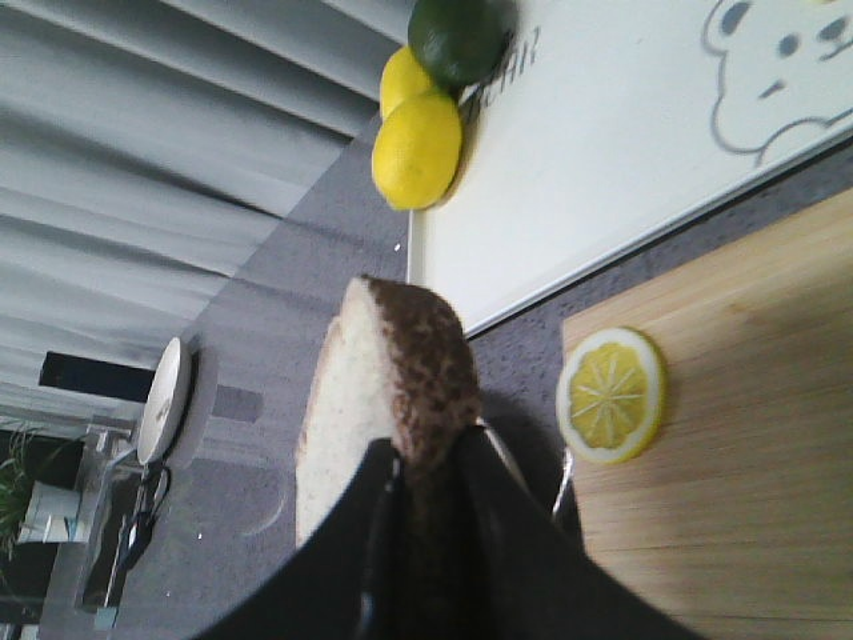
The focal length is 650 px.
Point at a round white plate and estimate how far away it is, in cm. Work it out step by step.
Position in the image: (169, 387)
Endpoints: (147, 463), (183, 344)
Apparent span = sqrt((183 - 147)^2 + (463 - 344)^2) = 124 px
Real span: about 19.5 cm
Depth = focal length * real span / apparent span = 650 * 19.5 / 124 = 102.2 cm
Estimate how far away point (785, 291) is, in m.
0.231
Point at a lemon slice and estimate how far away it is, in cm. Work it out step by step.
Position in the image: (611, 386)
Endpoints: (610, 328), (610, 462)
Apparent span = 462 - 328 = 134 px
Real span: about 5.7 cm
Depth = focal length * real span / apparent span = 650 * 5.7 / 134 = 27.6 cm
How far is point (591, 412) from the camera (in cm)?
28.7
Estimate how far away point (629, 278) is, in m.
0.315
